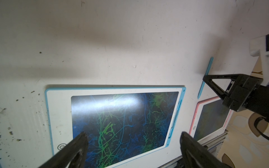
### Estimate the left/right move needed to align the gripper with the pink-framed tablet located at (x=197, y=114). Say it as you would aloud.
nine inches right

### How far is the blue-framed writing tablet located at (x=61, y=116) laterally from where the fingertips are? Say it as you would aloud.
four inches left

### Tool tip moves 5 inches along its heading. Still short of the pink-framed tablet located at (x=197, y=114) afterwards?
yes

